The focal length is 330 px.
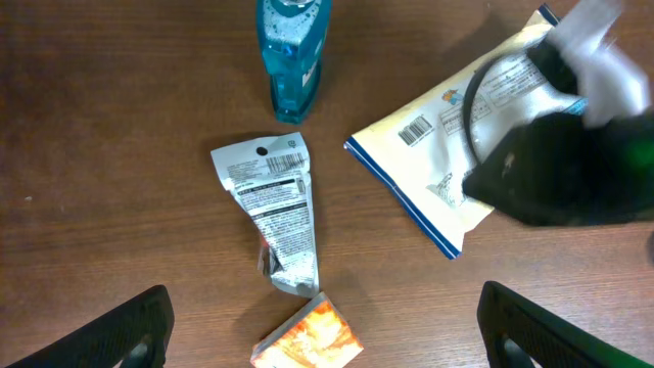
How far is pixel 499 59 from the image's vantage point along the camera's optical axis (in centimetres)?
29.5

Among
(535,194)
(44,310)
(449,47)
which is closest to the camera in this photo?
(535,194)

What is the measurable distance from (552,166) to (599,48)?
7.7 cm

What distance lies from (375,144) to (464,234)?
0.119 metres

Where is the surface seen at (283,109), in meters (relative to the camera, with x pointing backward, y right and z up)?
(-0.266, -0.035, 0.060)

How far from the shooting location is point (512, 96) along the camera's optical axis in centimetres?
28.6

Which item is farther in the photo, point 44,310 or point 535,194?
point 44,310

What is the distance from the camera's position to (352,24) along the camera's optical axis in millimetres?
315

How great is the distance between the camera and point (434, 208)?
281 millimetres

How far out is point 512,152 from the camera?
0.696 ft

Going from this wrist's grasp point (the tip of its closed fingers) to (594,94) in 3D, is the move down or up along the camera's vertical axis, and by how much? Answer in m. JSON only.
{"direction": "up", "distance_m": 0.085}

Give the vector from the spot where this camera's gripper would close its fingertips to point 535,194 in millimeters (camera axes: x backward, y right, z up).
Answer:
(-95, 121, 28)

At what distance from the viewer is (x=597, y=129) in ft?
0.591

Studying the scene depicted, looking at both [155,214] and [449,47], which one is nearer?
[155,214]

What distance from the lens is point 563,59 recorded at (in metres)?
0.202

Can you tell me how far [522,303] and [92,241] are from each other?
31.1 cm

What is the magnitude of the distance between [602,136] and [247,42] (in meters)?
0.275

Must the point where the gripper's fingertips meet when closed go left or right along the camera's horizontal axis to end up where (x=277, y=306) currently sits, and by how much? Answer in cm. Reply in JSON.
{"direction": "left", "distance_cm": 4.2}

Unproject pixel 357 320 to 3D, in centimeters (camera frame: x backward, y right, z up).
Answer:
(-28.8, 2.5, -11.8)

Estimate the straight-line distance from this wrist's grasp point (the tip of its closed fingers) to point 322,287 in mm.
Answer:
201

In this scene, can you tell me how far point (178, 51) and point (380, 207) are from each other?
22.9cm

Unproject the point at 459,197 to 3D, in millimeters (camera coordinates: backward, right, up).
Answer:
(-282, 112, -11)

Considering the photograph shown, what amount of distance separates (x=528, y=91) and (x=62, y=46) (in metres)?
0.408

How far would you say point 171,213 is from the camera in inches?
11.08

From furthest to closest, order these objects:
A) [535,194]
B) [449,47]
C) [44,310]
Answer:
1. [449,47]
2. [44,310]
3. [535,194]

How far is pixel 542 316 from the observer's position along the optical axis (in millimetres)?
71
